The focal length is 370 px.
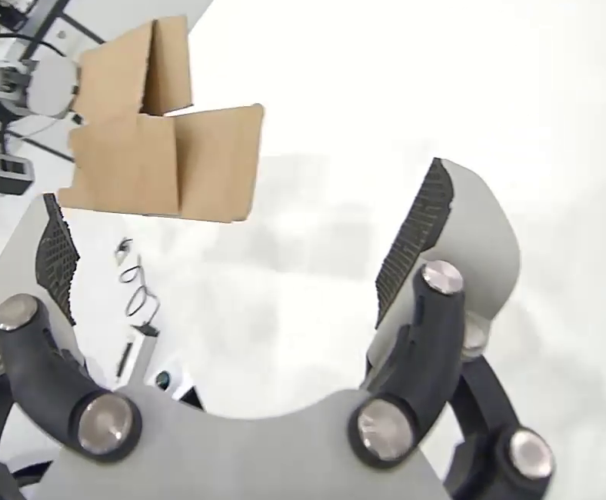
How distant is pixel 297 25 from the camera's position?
53.3 centimetres

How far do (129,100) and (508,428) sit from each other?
300 mm

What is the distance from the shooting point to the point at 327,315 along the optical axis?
1.227 ft

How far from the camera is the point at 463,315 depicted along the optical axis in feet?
0.267

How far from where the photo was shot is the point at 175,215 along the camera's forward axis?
26.3 centimetres

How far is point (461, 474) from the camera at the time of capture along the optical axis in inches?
3.29

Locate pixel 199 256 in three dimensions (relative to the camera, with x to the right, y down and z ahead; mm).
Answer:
(-145, 13, 502)

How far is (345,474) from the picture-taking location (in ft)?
0.194

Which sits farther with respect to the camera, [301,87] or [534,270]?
[301,87]

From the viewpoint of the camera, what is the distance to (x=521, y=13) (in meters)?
0.337

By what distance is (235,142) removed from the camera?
9.39 inches

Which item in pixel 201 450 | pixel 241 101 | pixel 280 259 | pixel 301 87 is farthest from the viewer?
pixel 241 101

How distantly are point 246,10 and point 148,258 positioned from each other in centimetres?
49.3

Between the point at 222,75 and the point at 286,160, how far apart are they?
277 millimetres

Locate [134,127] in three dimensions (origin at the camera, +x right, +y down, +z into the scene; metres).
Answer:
(-0.131, -0.091, 0.260)

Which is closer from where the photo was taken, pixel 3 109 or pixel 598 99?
pixel 598 99

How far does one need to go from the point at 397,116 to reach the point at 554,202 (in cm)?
16.7

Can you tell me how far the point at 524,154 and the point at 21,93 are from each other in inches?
18.43

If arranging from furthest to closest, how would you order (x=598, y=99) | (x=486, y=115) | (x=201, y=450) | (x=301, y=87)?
(x=301, y=87), (x=486, y=115), (x=598, y=99), (x=201, y=450)

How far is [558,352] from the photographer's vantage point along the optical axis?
271 mm

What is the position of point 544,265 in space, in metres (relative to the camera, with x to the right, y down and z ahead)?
(0.171, 0.011, 0.287)

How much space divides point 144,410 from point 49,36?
105.5 centimetres
